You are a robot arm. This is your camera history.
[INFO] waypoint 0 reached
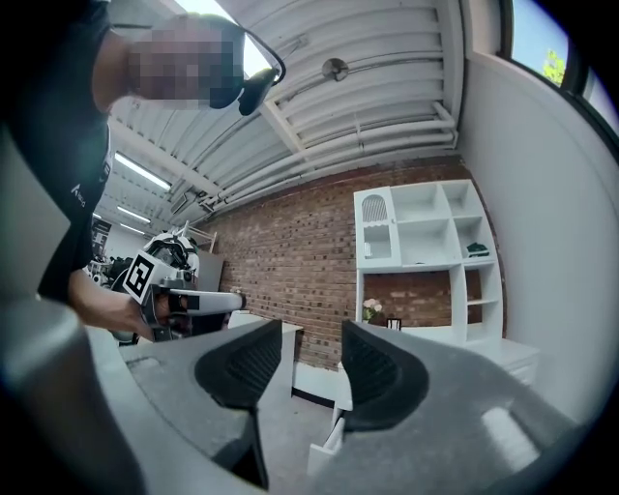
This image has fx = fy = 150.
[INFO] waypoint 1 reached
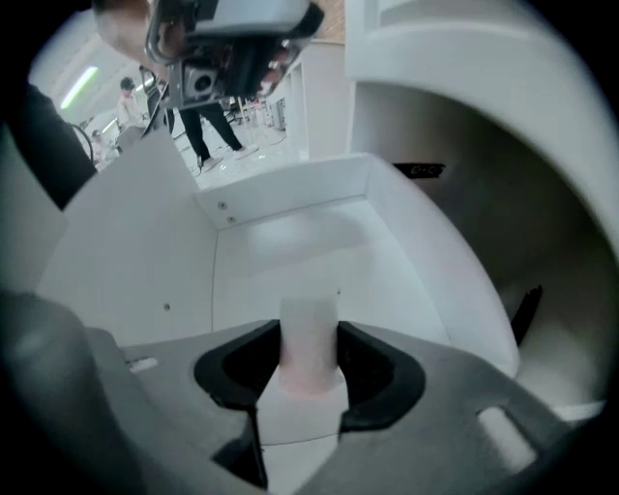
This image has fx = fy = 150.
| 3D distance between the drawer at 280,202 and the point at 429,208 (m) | 0.2 |
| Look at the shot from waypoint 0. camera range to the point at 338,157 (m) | 1.5 |
